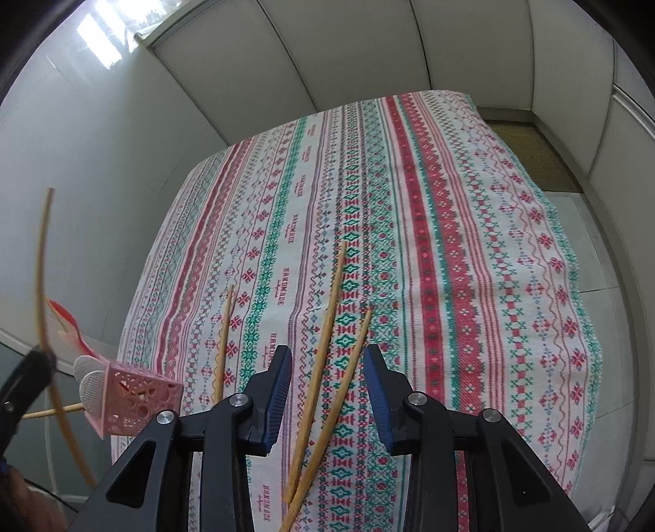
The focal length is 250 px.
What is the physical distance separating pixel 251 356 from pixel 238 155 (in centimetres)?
38.7

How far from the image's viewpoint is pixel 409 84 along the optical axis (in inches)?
23.41

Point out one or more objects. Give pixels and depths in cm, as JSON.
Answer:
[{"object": "tablecloth", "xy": [409, 229], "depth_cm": 22.5}, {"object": "utensil basket", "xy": [135, 403], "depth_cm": 17.4}]

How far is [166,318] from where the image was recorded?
0.29 metres

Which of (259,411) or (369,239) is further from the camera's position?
(369,239)

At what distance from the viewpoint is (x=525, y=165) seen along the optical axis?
54.5cm

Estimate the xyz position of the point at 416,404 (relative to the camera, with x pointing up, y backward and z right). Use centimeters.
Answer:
(-4.0, -7.5, 3.0)

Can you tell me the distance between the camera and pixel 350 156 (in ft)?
0.99

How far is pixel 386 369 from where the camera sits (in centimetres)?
10.0

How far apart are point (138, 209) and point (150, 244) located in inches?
4.23

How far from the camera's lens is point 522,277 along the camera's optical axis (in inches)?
6.45

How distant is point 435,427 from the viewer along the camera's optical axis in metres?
0.06

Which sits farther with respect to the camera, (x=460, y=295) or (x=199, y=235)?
(x=199, y=235)

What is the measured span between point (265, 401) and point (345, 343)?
0.414 ft

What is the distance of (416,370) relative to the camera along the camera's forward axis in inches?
6.76

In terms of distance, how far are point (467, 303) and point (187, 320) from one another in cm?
30.2

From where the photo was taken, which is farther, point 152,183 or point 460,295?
point 152,183

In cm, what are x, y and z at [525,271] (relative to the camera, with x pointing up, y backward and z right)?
(1.3, -16.4, 16.4)
